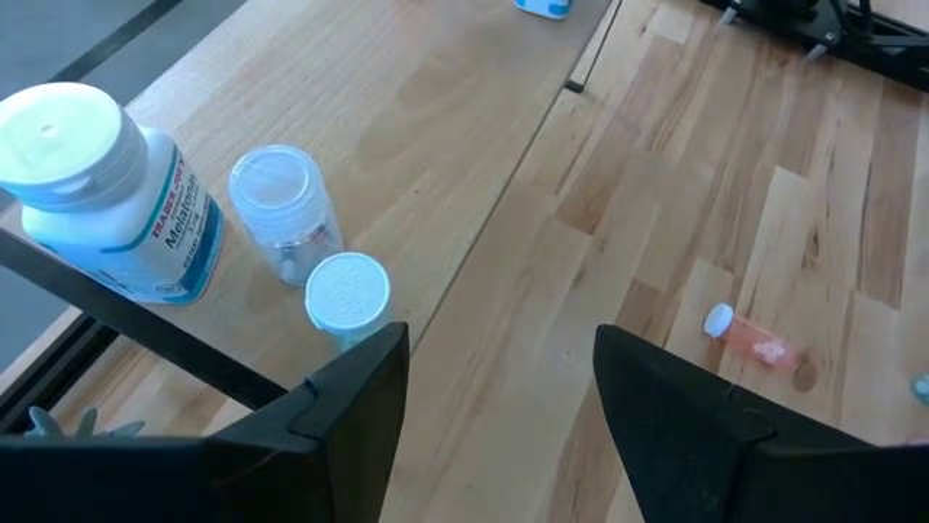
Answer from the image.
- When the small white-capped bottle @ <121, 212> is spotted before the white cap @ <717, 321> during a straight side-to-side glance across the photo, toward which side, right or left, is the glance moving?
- Right.
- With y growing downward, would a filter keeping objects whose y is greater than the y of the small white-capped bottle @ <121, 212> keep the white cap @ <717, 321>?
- Yes.
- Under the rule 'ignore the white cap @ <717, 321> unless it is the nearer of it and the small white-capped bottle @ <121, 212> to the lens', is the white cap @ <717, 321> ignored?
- Yes.
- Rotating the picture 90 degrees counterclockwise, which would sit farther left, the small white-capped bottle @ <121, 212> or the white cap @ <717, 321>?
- The small white-capped bottle.
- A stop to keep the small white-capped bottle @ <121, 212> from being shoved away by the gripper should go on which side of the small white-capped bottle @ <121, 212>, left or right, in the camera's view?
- Left.
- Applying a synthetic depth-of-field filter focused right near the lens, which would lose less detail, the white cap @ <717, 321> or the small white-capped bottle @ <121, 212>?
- The small white-capped bottle.
